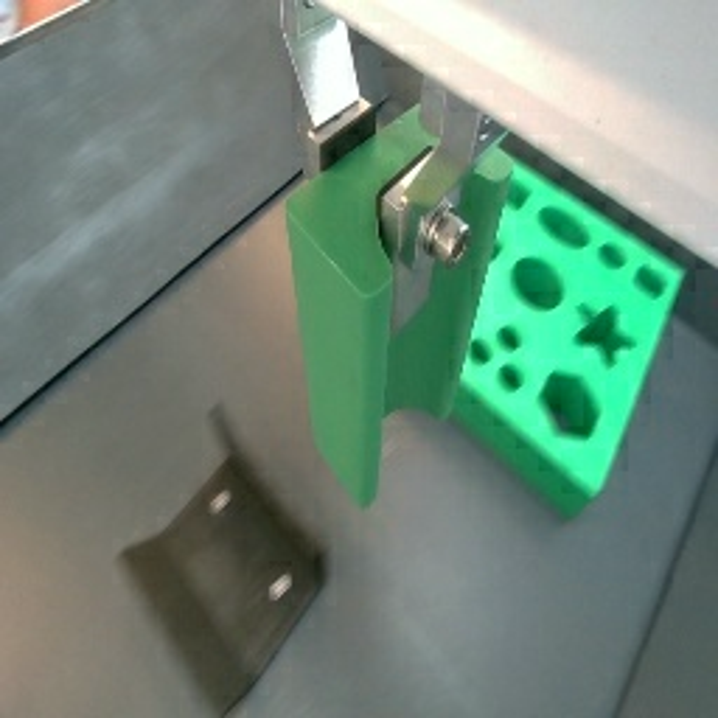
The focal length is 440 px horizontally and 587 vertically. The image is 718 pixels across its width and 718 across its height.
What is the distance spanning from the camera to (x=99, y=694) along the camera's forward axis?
32.3 centimetres

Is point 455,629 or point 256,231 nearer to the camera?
point 455,629

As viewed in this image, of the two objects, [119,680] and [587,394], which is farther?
[587,394]

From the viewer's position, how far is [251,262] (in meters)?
0.496

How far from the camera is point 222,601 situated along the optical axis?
34.5 centimetres

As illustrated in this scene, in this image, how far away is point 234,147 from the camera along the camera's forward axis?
50.5cm

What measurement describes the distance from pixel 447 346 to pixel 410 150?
0.068 meters

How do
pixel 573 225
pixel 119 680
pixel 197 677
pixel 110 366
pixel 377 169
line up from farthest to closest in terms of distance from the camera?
pixel 573 225 > pixel 110 366 > pixel 119 680 > pixel 197 677 > pixel 377 169

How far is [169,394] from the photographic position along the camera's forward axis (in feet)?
1.393

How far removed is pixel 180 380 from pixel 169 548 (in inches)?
4.98

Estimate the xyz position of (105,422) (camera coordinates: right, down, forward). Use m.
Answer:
(-0.232, 0.045, 0.411)

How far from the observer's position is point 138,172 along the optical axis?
1.491 ft

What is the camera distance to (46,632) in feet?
1.108

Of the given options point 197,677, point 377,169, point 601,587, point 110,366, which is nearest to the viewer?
point 377,169

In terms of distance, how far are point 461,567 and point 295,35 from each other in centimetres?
33.8

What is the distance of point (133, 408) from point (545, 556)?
0.389 meters

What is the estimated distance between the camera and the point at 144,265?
459 mm

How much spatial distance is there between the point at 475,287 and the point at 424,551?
257mm

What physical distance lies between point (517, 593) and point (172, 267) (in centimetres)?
41.4

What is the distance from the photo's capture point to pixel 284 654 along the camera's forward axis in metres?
0.337

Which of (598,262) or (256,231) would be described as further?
(256,231)

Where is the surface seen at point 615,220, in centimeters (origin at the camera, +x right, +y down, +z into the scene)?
(29.8, -11.7, 48.8)

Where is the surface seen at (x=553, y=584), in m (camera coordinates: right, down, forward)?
(0.170, 0.142, 0.363)
